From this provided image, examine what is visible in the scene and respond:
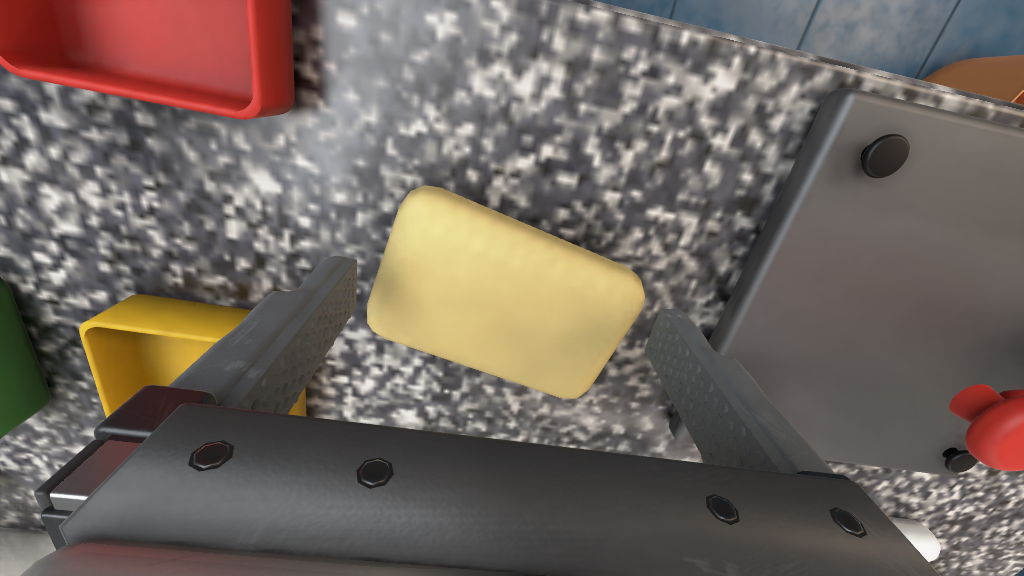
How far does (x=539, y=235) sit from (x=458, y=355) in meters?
0.062

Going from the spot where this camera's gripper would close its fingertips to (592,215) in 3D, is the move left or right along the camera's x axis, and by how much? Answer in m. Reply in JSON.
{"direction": "right", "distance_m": 0.036}

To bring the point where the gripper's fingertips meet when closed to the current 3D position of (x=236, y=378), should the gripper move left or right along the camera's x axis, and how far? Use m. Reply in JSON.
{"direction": "left", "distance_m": 0.054}

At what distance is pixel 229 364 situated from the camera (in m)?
0.085

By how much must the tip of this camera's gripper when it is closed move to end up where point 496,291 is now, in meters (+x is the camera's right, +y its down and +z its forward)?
(-0.006, -0.006, 0.010)

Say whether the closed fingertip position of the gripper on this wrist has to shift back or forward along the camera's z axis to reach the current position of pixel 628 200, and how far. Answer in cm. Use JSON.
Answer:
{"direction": "forward", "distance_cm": 2.6}

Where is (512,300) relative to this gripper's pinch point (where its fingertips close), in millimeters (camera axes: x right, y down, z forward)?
(1, -2, 12)

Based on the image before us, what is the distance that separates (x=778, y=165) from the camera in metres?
0.173

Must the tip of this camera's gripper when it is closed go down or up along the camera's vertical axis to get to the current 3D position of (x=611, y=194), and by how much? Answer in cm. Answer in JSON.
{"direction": "up", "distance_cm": 4.8}

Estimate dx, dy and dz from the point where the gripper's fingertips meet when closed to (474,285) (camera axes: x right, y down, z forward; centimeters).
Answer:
(-1.4, -0.8, 0.9)

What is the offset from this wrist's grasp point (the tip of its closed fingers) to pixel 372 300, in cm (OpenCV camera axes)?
(-5.7, -0.2, 1.7)

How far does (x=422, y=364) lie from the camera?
0.704 feet

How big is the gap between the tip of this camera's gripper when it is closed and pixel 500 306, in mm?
14

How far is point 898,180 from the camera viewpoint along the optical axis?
0.163 metres

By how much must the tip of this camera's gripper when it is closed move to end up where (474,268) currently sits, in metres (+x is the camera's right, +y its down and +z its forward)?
(-0.014, -0.015, 0.006)

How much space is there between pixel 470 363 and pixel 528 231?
6.3cm

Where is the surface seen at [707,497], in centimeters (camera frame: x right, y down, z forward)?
(3.0, 3.2, 6.2)

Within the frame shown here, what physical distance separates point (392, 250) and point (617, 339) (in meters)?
0.100

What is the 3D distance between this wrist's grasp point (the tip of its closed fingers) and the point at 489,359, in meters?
0.036

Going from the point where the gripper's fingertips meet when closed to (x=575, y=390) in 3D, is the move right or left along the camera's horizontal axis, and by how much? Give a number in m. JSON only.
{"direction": "right", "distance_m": 0.030}
